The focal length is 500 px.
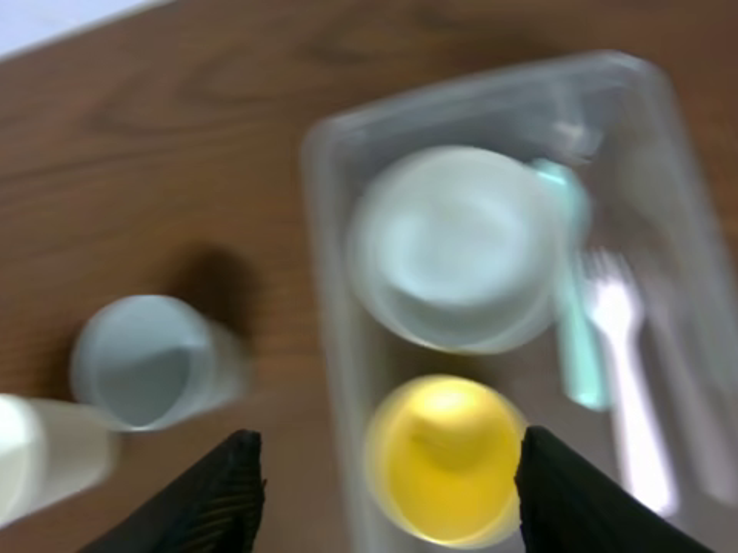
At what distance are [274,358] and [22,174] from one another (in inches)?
11.55

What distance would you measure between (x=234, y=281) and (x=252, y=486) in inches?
11.82

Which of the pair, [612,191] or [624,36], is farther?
[624,36]

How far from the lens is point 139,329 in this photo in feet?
0.999

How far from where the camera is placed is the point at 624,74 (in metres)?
0.249

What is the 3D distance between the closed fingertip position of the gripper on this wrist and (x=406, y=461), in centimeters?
17.4

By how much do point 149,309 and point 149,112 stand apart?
0.702 feet

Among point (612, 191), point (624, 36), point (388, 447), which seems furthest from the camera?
point (624, 36)

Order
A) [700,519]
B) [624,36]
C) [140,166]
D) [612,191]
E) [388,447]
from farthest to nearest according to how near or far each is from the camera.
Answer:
[140,166] > [624,36] > [612,191] > [700,519] > [388,447]

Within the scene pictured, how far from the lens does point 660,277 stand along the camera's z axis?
0.318m

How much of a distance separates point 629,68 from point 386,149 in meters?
0.131

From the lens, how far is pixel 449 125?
27.2 centimetres

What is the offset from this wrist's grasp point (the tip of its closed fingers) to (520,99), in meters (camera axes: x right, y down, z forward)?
(0.078, -0.127, 0.163)

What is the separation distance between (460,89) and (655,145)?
0.373 ft

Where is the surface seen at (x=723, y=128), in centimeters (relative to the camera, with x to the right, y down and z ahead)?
(24.0, -10.0, 33.0)

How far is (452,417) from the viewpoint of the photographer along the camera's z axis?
0.262 meters

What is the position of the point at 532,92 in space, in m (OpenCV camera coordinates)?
(0.085, -0.096, 0.258)

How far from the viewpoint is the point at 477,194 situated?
309mm

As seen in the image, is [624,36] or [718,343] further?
[624,36]

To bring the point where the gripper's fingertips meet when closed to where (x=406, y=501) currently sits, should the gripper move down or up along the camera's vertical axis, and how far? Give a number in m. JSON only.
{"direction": "down", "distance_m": 0.077}

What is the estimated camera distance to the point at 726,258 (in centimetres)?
31.3

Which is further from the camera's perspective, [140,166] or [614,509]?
[140,166]

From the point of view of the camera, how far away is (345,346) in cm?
35.0

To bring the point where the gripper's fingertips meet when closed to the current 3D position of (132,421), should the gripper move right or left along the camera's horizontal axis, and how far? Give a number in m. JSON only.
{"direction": "left", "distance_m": 0.133}

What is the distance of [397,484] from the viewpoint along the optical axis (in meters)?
0.246

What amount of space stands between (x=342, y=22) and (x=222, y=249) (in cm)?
21.0

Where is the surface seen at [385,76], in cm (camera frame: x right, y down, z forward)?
(1.3, -15.7, 39.0)
